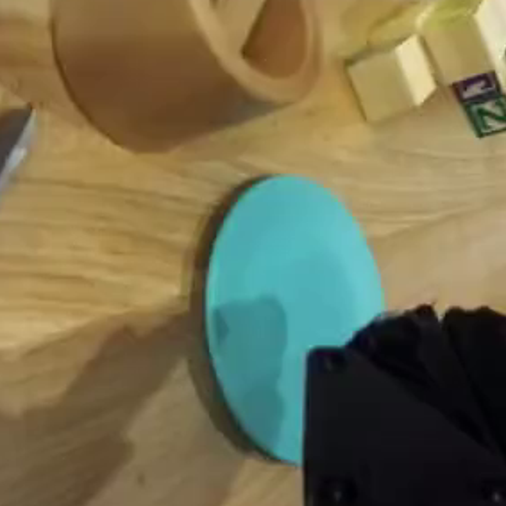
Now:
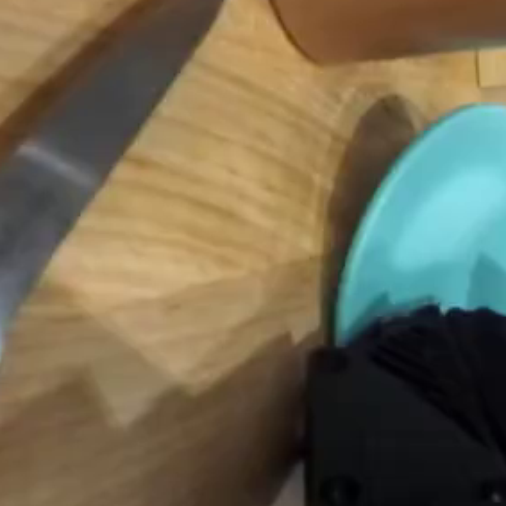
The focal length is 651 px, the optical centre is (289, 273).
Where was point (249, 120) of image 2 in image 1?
[84, 208]
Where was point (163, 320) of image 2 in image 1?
[23, 363]
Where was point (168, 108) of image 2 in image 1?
[3, 215]
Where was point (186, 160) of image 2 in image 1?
[26, 248]
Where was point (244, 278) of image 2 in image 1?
[101, 323]
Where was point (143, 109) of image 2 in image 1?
out of view
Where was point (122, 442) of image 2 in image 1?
out of view
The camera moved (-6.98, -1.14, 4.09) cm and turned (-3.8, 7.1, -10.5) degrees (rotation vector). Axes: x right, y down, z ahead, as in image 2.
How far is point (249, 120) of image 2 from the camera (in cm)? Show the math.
In image 1: (84, 208)
Lens distortion: small
With the camera's turn undone = (84, 208) rotated by (3.8, -7.1, 10.5) degrees = (9, 114)
Shift in x = 9 - 249 = -240 px
Pixels from centre = 9 - 289 = -280 px
Depth = (focal length * move right - pixels from centre * move ahead) / shift = (651 * (-6.98) - (-280) * 4.09) / (-240) = (-4543.98 - (-1145.2)) / (-240) = -3398.78 / (-240) = 14.2 cm
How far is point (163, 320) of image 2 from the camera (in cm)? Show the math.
In image 1: (23, 363)
Lens distortion: small
With the camera's turn undone = (23, 363) rotated by (3.8, -7.1, 10.5) degrees = (-84, 263)
Shift in x = -84 - 163 = -247 px
Pixels from centre = -84 - 289 = -373 px
Depth = (focal length * move right - pixels from centre * move ahead) / shift = (651 * (-6.98) - (-373) * 4.09) / (-247) = (-4543.98 - (-1525.57)) / (-247) = -3018.41 / (-247) = 12.2 cm
